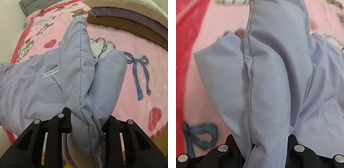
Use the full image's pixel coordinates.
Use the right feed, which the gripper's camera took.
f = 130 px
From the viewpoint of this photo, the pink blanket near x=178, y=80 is 8.3 inches away.
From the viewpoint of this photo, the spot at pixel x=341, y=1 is 25.6 inches away.
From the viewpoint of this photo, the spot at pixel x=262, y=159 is 2.6 inches away.
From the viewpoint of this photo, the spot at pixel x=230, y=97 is 3.5 inches away.
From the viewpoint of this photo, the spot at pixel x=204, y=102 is 8.4 inches away.
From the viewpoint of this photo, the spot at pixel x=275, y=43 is 3.7 inches away.
